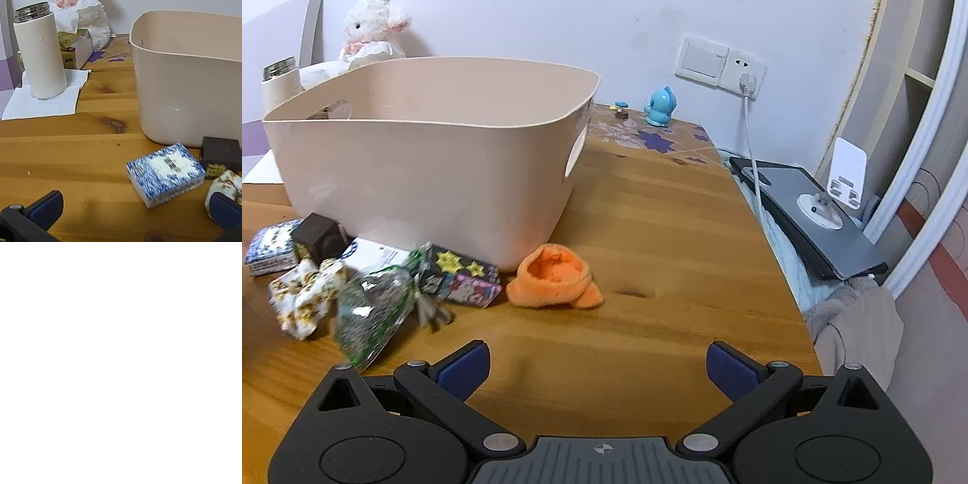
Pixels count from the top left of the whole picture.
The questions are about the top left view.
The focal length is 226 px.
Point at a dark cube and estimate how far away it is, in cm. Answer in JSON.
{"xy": [220, 154], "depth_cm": 21.4}
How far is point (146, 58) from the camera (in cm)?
18.8
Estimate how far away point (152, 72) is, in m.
0.20
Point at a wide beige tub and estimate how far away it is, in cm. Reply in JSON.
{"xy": [235, 89], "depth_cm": 18.8}
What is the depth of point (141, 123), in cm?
26.0
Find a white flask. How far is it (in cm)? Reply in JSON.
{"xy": [41, 53], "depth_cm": 29.1}
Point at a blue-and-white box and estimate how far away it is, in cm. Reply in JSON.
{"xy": [165, 174], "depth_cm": 20.9}
